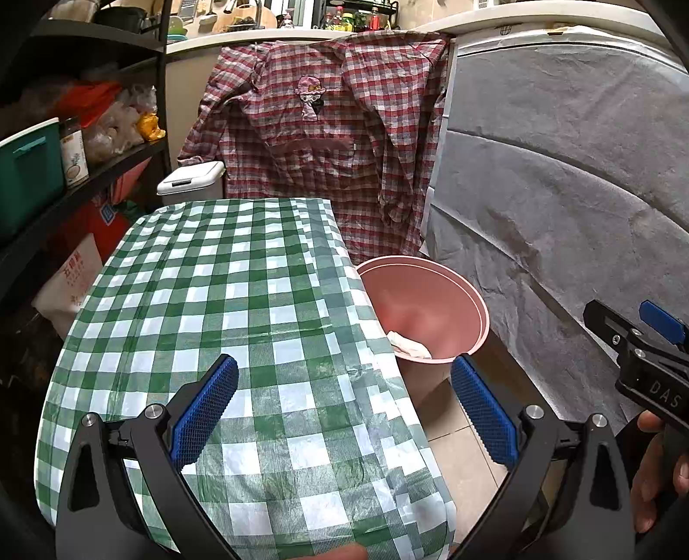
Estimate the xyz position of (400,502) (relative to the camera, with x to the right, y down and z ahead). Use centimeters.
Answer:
(4.6, 18.3, 15.9)

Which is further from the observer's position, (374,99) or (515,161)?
(374,99)

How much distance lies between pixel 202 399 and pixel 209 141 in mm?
961

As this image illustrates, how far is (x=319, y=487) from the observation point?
0.171 metres

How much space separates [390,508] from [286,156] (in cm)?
91.7

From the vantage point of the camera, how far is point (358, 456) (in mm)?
196

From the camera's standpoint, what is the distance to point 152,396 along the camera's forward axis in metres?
0.208

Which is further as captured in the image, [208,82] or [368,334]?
[208,82]

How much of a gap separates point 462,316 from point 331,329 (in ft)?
0.927

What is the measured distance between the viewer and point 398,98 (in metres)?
0.553

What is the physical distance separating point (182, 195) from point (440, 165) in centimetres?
71.9

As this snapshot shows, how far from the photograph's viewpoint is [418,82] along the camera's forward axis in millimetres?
500

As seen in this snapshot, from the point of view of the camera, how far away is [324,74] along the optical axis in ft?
2.054

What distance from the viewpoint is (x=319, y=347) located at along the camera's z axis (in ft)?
0.953

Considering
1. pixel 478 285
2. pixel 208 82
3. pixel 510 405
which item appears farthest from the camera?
pixel 208 82

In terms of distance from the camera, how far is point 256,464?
0.180 metres

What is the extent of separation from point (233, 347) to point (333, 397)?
0.414 ft

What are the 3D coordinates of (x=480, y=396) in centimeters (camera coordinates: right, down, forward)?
(4.9, 4.2, 8.0)

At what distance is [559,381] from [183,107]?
1.231m

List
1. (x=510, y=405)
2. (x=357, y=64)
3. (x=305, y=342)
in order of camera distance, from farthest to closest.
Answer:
(x=357, y=64) → (x=305, y=342) → (x=510, y=405)

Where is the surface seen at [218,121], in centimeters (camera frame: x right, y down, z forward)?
(-43.0, -53.9, 71.8)

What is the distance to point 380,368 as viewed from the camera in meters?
0.274

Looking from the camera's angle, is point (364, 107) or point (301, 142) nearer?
point (364, 107)
